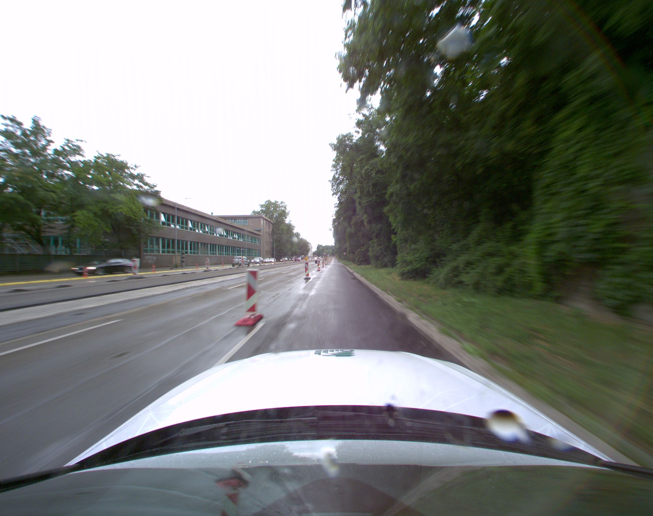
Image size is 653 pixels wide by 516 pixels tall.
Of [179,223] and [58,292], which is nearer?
[58,292]

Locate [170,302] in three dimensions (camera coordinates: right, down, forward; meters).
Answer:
(-5.57, 1.57, 8.49)

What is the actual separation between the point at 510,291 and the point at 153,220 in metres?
43.2

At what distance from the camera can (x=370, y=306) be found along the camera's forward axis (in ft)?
25.3

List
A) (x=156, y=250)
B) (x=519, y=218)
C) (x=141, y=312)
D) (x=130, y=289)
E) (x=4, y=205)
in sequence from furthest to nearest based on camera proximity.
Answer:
(x=156, y=250) > (x=4, y=205) > (x=130, y=289) > (x=519, y=218) > (x=141, y=312)

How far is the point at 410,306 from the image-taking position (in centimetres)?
677

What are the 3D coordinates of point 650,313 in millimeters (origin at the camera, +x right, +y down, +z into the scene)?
(5807, 1019, 4441)

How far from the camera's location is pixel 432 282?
996cm

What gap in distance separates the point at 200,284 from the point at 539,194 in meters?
15.6

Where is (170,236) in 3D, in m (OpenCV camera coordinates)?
(-25.98, -3.13, 39.49)

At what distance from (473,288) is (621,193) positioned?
4.23 metres

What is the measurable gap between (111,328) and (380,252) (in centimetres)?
2481

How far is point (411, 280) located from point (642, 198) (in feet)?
29.0

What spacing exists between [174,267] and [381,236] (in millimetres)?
35499

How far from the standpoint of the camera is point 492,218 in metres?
10.6

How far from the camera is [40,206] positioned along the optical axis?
23.0m

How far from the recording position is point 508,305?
5.91 metres

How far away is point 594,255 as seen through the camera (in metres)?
5.12

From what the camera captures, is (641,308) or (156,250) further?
(156,250)

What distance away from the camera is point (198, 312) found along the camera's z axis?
6.91m

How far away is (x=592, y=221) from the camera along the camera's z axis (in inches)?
197

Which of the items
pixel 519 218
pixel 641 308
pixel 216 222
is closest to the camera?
pixel 641 308

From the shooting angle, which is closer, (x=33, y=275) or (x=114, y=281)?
(x=114, y=281)
